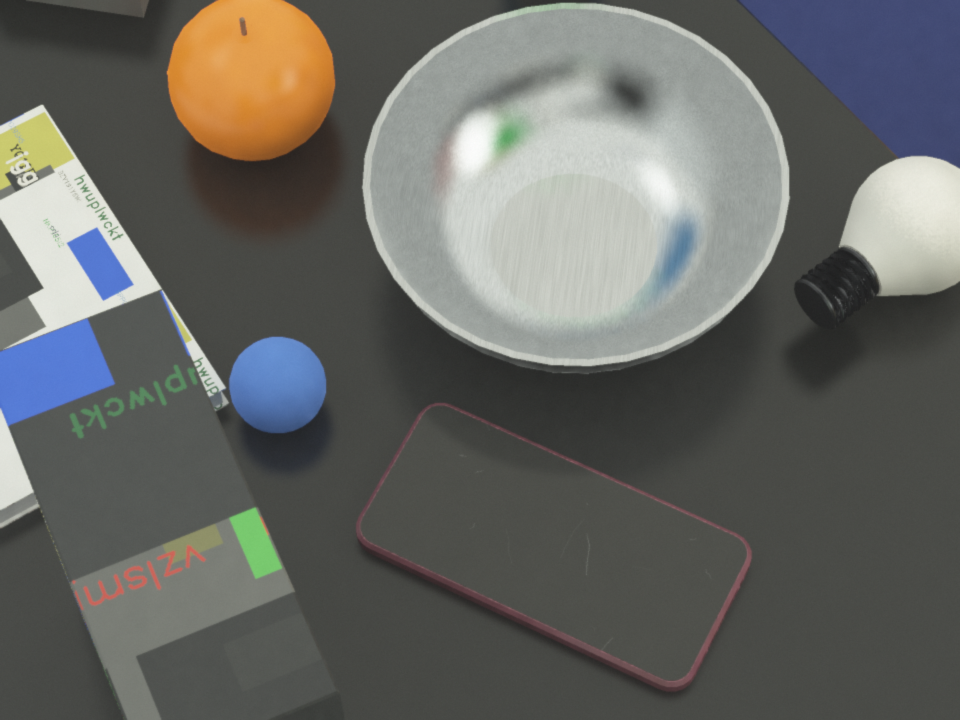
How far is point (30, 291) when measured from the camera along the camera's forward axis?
1.107 meters

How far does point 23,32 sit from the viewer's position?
3.895ft

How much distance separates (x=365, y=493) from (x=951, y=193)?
270 millimetres

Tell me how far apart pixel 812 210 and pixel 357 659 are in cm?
28.3

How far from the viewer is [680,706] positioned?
1.031 meters

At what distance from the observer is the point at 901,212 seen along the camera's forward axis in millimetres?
1072

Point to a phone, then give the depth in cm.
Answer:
(555, 546), 105.5 cm

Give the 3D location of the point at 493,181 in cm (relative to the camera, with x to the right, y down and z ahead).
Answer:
(0.6, -7.8, 113.9)

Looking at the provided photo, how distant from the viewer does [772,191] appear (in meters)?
1.085

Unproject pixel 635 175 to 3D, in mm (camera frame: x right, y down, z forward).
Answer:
(68, -80, 1140)

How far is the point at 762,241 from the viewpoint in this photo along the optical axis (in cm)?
107.9

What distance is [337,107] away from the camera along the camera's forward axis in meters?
1.166

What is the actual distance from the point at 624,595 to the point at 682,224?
0.176 m

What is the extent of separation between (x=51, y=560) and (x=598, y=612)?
0.734 feet

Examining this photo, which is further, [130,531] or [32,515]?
[32,515]

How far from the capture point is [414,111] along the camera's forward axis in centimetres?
111.2

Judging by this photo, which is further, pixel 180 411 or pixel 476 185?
pixel 476 185

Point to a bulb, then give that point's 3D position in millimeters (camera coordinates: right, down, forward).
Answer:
(890, 241), at (168, -49, 1073)

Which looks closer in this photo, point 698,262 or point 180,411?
point 180,411
